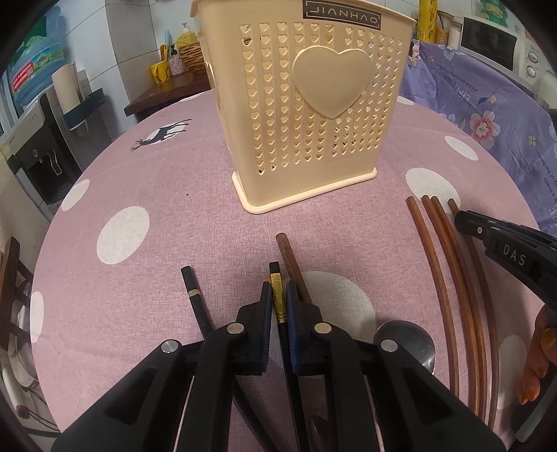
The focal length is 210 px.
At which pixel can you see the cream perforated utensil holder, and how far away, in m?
(306, 115), 0.114 m

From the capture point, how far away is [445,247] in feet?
0.440

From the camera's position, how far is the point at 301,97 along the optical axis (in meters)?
0.103

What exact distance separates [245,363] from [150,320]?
0.322 feet

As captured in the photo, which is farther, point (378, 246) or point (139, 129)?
point (139, 129)

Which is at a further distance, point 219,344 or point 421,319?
point 421,319

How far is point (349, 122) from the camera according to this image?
129mm

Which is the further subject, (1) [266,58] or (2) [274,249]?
(2) [274,249]

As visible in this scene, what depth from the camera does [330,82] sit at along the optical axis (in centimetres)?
9.8

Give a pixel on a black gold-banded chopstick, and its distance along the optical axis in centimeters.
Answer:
[279,299], 11.5 centimeters

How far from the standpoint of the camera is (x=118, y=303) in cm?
12.4

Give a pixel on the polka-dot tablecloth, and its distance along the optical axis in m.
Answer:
(209,226), 0.163 m

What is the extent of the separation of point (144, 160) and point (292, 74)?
0.243m

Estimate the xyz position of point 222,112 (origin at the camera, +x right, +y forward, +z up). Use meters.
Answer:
(-0.032, 0.105, 0.069)

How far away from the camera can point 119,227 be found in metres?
0.170

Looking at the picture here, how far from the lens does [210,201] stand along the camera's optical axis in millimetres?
179

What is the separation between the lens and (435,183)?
0.603ft

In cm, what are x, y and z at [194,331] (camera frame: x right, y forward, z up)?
(-5.2, 11.5, -6.1)

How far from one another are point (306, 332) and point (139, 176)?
256mm

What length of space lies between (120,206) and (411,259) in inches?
11.17
